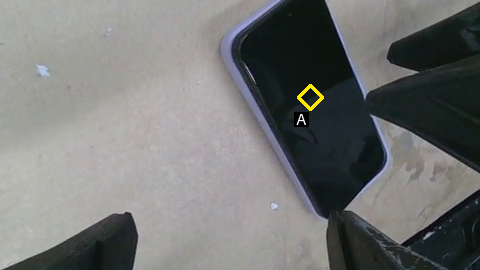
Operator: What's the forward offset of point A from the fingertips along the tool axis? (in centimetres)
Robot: Close to 12.6 cm.
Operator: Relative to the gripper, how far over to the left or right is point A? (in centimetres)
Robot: Roughly 4.3 cm right for point A.
